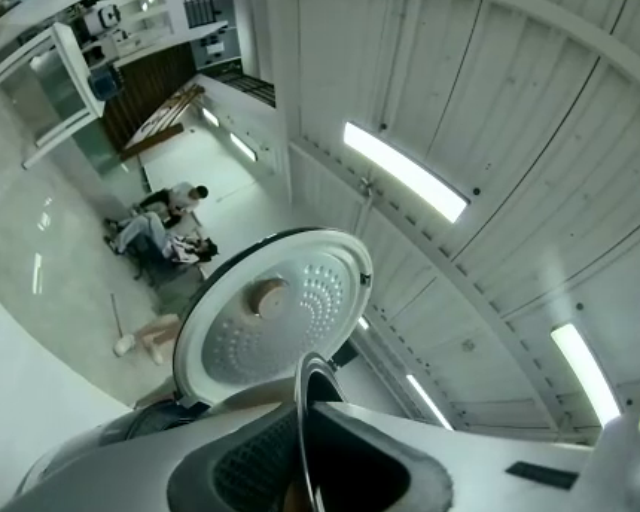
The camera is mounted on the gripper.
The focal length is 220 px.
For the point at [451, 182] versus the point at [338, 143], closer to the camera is the point at [451, 182].
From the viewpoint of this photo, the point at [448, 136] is 5.2 feet away.
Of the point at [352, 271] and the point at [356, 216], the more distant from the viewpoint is the point at [356, 216].
